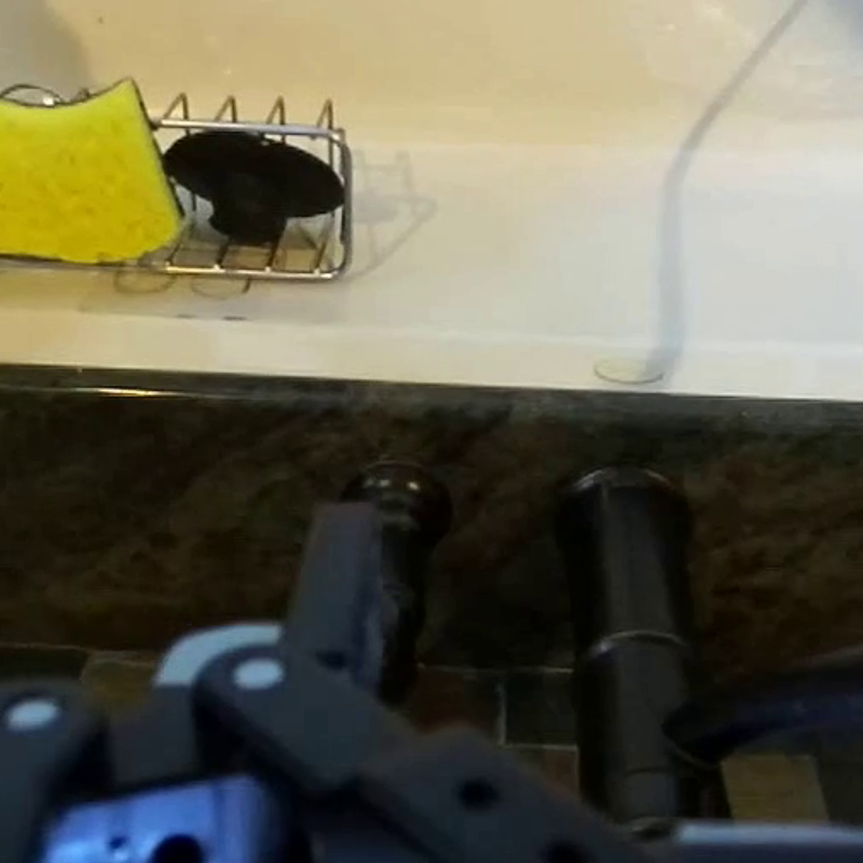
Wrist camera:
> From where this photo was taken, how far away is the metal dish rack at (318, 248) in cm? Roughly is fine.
60 centimeters
